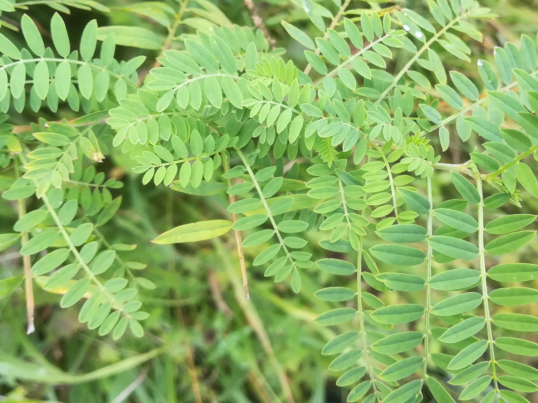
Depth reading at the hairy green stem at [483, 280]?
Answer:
approximately 0.211 m
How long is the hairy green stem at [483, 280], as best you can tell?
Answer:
approximately 0.081 m
